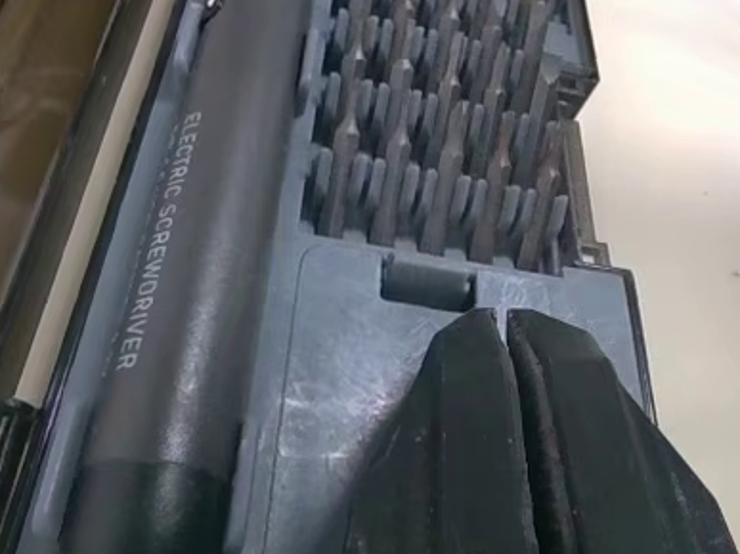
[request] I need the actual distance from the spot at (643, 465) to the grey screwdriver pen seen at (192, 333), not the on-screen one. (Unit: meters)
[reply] 0.050
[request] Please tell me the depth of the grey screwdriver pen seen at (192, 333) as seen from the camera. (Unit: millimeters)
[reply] 86
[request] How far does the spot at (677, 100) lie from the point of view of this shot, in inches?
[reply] 6.9
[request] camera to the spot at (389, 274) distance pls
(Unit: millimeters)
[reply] 107
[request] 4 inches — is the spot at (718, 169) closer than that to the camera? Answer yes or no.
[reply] No
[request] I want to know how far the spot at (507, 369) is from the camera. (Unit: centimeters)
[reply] 8.3
